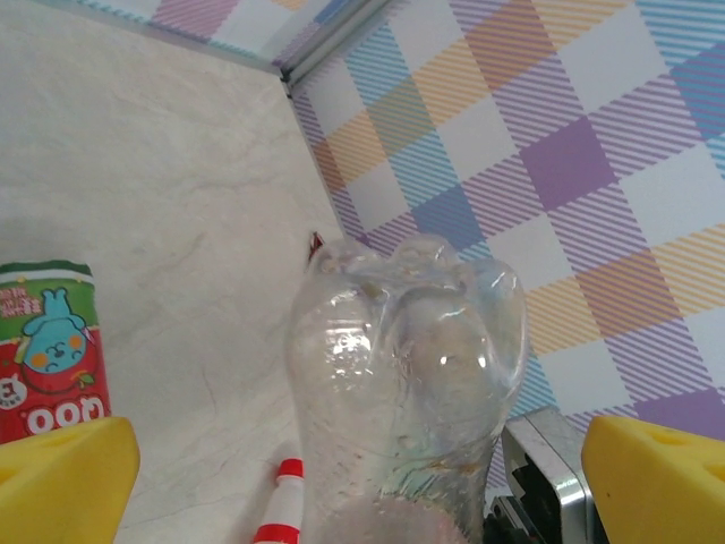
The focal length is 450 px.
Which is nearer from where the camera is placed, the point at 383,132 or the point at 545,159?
the point at 545,159

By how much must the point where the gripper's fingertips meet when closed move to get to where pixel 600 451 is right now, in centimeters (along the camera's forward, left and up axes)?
(-0.6, -4.8, 0.0)

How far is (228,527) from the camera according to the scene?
0.367m

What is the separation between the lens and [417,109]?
2.124 feet

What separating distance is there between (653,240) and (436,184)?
0.924 feet

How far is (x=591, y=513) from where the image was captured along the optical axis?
0.147 metres

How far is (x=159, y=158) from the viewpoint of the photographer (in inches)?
17.76

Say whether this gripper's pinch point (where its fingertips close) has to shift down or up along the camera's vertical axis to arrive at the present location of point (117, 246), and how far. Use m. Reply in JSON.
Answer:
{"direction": "up", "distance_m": 0.059}

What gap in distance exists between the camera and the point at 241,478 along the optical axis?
0.392 m

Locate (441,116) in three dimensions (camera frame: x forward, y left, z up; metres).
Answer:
(0.630, -0.121, 0.223)

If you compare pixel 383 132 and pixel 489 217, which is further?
pixel 383 132

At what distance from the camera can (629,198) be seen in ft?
1.711

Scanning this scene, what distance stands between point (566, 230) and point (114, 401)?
0.529 metres

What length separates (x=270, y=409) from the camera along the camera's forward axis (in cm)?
44.2

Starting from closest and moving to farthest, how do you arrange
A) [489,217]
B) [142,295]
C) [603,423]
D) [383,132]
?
[603,423], [142,295], [489,217], [383,132]

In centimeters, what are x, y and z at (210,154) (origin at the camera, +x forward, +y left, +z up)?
(50.6, 16.6, 13.5)

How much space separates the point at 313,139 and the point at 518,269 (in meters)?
0.398

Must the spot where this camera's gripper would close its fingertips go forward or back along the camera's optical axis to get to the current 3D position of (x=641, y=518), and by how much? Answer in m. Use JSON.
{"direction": "back", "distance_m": 0.017}

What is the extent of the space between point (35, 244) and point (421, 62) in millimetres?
530

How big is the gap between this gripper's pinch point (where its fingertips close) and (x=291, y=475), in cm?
34.8

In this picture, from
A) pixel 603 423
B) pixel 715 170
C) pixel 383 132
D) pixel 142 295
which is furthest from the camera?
pixel 383 132

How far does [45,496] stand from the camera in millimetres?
68

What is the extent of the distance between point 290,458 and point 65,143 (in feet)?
1.163

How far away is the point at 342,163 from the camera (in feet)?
2.403

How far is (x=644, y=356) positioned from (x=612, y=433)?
21.70 inches

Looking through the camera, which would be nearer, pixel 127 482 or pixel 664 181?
pixel 127 482

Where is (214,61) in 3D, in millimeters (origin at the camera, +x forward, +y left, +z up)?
(572, 183, 274)
